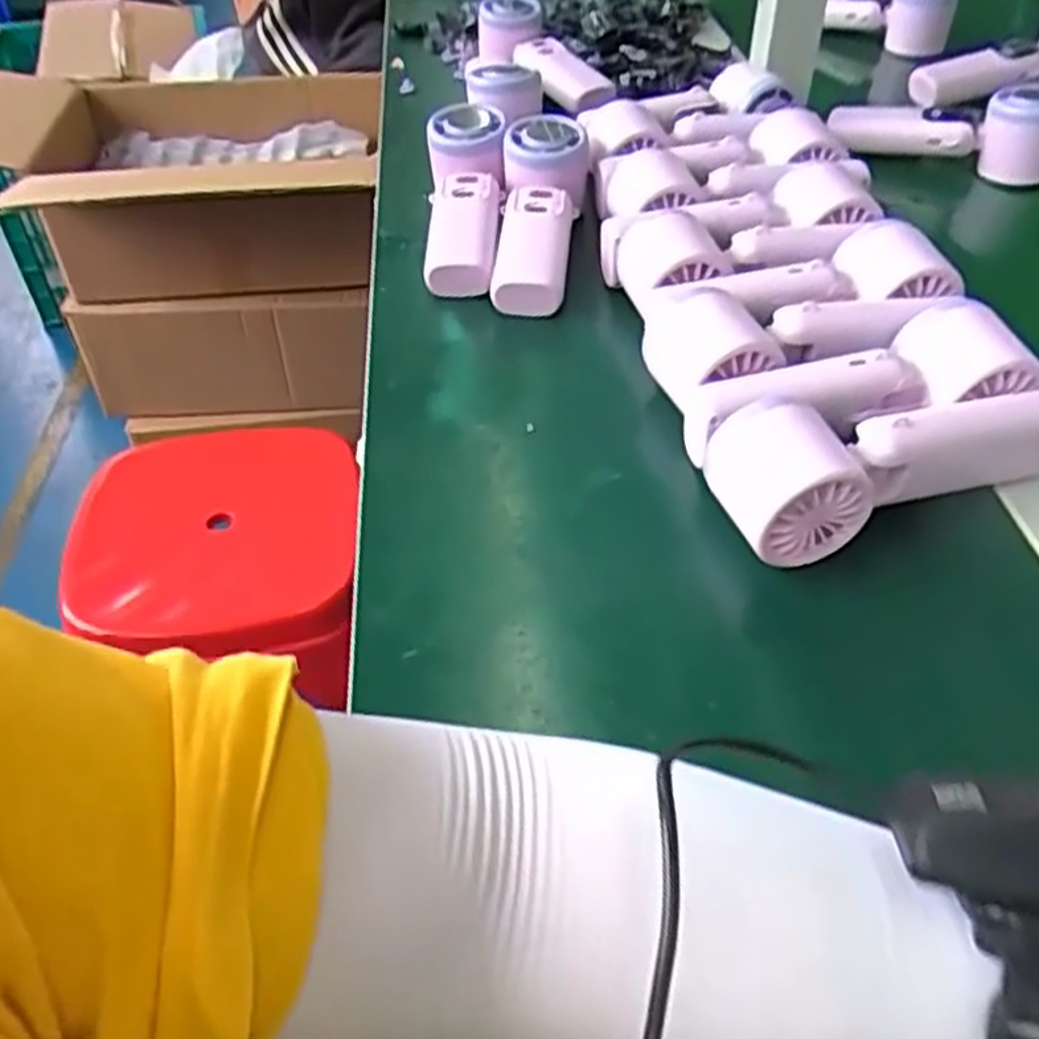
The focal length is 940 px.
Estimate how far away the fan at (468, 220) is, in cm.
60.4
